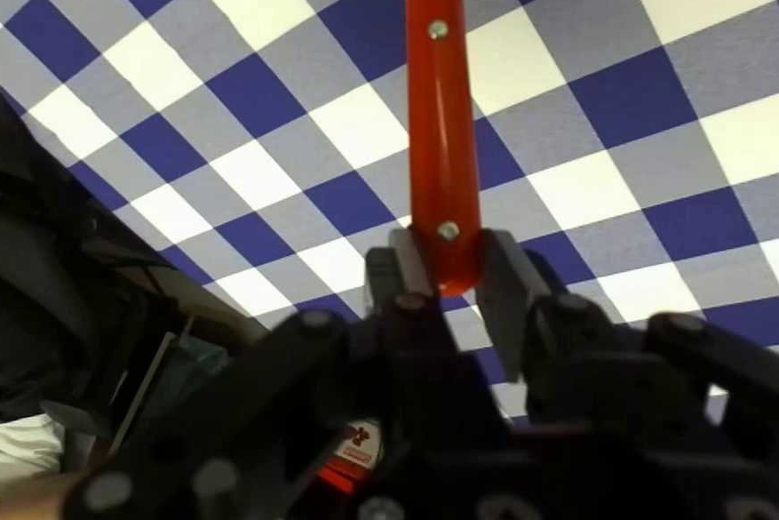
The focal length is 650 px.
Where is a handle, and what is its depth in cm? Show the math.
Location: (441, 118)
Edges: (408, 125), (472, 120)
Apparent size = sqrt((472 - 408)^2 + (125 - 120)^2) = 64 px
Real size ≈ 1.6 cm
Depth = focal length * real size / apparent size = 650 * 1.6 / 64 = 16.2 cm
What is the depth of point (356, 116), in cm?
34.2
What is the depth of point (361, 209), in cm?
38.9
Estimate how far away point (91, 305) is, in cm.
126.6
